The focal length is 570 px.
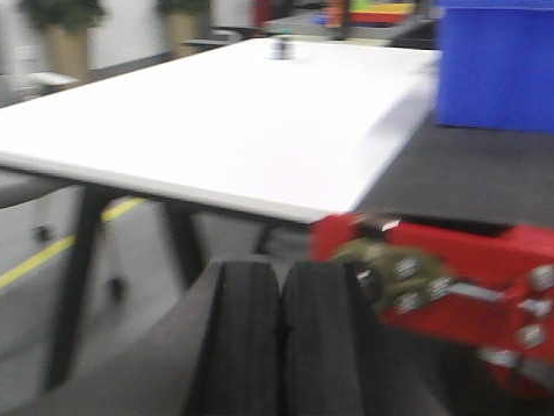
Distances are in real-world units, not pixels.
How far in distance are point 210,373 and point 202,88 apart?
120.3cm

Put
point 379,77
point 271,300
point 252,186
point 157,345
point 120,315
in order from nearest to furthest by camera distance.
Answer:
point 157,345 < point 271,300 < point 252,186 < point 379,77 < point 120,315

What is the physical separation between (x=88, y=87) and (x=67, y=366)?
58.4 cm

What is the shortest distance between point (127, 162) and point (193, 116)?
24.0cm

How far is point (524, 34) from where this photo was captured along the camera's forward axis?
28.59 inches

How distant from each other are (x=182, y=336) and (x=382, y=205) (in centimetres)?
54.0

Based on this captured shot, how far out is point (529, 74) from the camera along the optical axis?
750 millimetres

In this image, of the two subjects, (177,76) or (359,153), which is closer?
(359,153)

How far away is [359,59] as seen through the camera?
155.7cm

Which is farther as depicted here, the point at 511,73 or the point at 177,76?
the point at 177,76

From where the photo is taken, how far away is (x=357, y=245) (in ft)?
1.621

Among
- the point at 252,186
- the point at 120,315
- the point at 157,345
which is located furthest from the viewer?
the point at 120,315

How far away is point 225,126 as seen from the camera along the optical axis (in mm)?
941

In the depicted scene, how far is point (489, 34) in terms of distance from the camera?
741 mm

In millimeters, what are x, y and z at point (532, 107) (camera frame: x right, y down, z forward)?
(343, -136, 777)

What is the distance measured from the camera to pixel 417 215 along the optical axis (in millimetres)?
527

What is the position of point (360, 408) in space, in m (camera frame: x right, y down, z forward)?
(0.011, 0.026, 0.076)

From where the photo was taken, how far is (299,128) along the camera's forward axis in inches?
36.78

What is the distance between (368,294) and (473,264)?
106 millimetres

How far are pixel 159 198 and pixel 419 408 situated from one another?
2.322 feet

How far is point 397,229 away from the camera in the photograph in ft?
1.662

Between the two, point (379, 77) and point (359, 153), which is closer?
point (359, 153)

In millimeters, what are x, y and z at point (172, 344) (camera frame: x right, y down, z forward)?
(-15, 20, 84)
